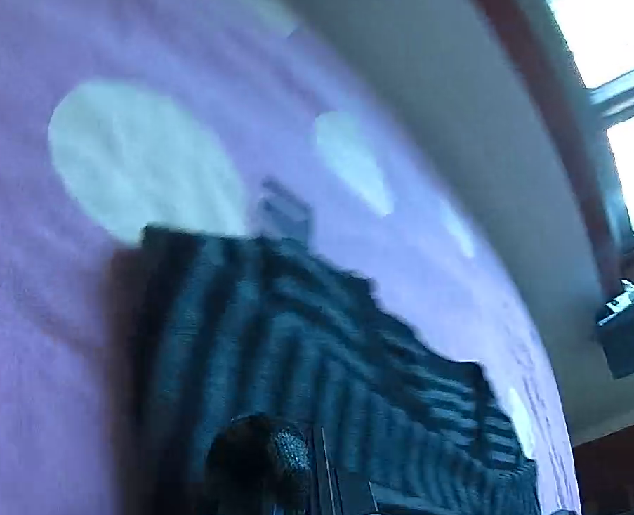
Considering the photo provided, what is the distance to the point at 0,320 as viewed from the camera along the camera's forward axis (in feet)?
0.291

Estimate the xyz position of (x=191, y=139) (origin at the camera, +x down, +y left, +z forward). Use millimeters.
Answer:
(-55, 56, 189)

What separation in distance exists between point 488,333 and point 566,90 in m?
0.521

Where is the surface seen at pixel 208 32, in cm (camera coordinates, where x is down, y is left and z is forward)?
(-15.5, 6.9, 26.0)

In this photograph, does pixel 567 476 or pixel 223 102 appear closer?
pixel 223 102

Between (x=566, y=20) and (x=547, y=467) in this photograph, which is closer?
(x=547, y=467)

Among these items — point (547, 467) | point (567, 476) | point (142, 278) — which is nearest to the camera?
point (142, 278)

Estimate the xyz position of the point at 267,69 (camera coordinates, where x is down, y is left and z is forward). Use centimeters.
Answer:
(-14.2, 3.4, 30.4)

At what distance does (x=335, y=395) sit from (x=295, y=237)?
8.2cm

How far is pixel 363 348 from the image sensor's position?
0.699 feet

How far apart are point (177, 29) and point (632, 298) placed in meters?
1.216

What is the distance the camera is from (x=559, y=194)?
0.792 m

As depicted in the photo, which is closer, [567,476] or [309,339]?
[309,339]

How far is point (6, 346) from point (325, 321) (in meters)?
0.135

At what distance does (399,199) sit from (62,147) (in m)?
0.312

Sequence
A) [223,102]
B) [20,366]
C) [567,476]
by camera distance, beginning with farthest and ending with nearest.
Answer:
[567,476] > [223,102] > [20,366]

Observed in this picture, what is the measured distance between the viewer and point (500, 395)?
16.49 inches

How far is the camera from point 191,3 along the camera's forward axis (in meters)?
0.266

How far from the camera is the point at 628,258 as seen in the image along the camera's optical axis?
1072 millimetres

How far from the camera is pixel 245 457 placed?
0.318ft

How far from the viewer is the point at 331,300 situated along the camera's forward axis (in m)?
0.206

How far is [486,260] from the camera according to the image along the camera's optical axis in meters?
0.647

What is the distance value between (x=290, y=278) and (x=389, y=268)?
12.6 cm
